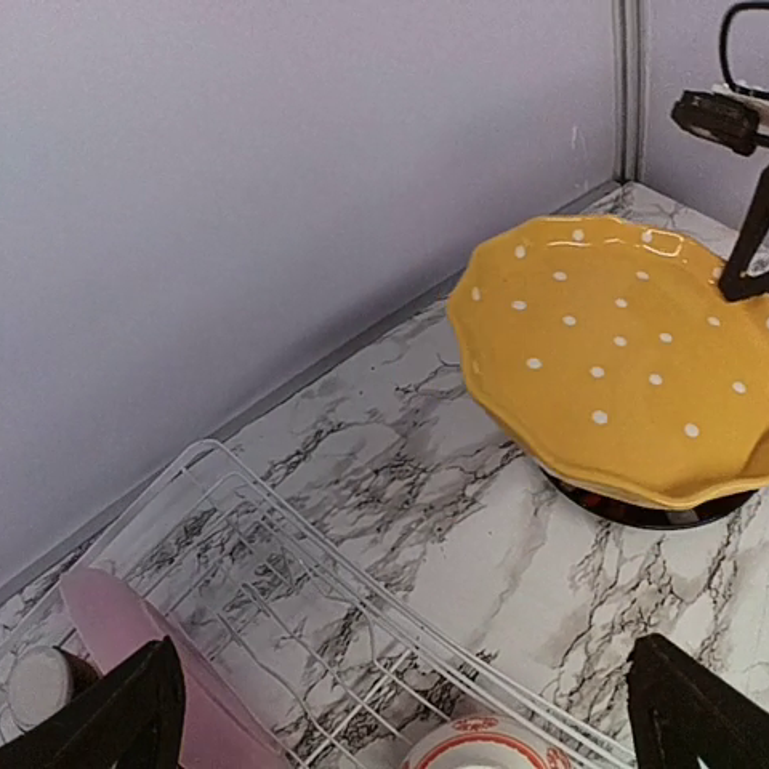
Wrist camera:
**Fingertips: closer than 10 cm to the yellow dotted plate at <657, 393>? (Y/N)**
N

